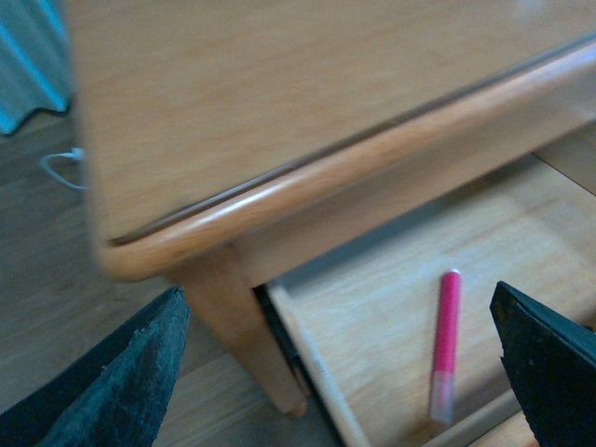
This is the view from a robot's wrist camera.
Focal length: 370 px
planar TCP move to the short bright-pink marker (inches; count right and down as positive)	[4.3, 6.3]
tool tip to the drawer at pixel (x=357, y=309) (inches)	9.3
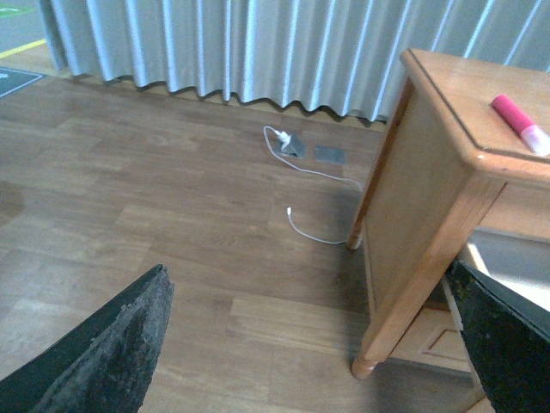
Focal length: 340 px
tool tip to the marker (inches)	15.0
